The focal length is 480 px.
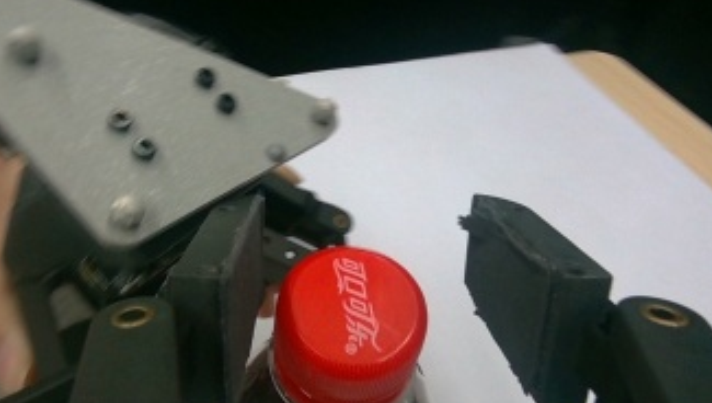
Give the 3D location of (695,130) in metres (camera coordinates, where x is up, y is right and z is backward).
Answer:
(0.071, 0.338, -0.498)

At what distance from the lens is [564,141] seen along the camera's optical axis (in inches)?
18.30

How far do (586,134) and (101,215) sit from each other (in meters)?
0.46

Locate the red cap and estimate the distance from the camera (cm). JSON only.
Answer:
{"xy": [353, 325], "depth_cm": 8.3}

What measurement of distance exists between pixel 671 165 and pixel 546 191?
130 mm

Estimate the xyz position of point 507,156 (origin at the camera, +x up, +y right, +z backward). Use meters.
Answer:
(0.041, 0.136, -0.444)

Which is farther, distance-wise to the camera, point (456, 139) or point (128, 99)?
point (456, 139)

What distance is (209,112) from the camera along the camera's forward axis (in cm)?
13.0

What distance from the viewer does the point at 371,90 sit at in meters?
0.50

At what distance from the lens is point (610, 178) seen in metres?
0.43

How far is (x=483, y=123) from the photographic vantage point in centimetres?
47.5

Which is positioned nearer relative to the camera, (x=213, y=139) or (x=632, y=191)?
(x=213, y=139)

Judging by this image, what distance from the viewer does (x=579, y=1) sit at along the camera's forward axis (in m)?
1.44

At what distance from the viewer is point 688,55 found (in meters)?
1.47

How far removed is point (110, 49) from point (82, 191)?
39mm

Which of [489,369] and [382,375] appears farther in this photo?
[489,369]

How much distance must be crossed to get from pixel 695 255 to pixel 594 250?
0.254 feet

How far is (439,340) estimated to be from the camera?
315mm
